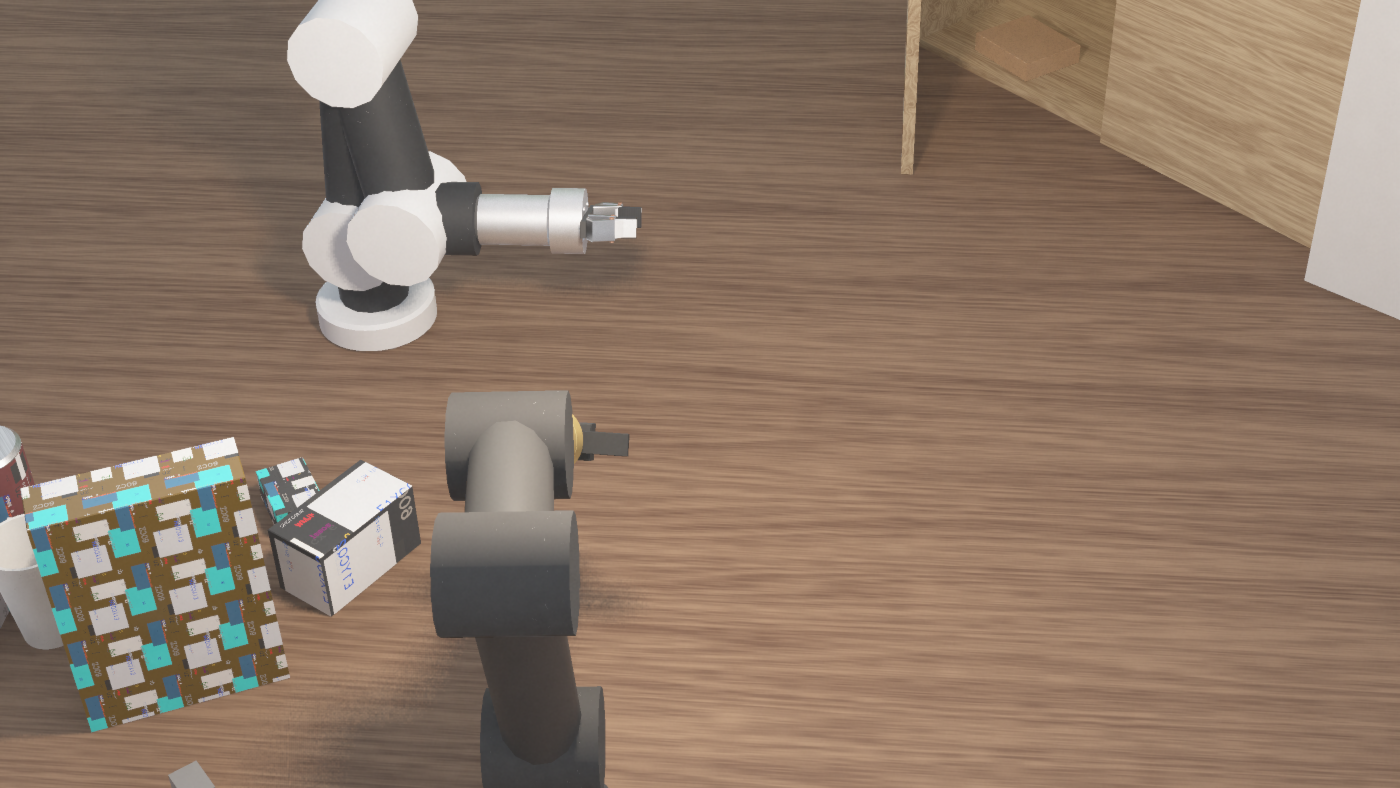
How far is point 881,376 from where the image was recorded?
2.019 meters

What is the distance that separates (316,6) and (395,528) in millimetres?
513

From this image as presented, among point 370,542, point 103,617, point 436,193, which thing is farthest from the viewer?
point 436,193

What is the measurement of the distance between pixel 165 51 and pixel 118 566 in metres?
1.242

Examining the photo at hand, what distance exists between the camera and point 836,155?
2.366 metres

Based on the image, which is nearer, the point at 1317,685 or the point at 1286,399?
the point at 1317,685

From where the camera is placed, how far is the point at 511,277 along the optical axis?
7.147 ft

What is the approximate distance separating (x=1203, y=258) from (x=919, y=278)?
1.053 ft

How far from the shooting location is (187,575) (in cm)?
159.5

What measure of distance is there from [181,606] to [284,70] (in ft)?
3.741

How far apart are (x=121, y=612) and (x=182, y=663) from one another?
0.082 metres

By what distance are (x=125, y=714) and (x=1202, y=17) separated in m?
1.355

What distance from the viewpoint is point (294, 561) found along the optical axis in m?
1.747

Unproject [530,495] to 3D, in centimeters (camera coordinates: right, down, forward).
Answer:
(-11.4, 6.8, 130.6)

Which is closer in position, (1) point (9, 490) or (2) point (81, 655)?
(2) point (81, 655)

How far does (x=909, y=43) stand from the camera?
2.215m

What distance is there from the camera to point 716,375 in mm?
2027

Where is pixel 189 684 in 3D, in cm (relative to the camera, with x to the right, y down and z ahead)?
(-43.8, 24.9, 166.5)

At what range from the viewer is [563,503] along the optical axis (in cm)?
187.5

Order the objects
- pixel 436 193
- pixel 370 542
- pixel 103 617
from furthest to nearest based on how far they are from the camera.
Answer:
1. pixel 436 193
2. pixel 370 542
3. pixel 103 617

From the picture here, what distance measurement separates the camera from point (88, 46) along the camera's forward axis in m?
2.638

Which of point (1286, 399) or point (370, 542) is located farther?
point (1286, 399)

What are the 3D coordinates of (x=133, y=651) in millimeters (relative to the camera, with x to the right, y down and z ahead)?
(-473, 215, 1622)
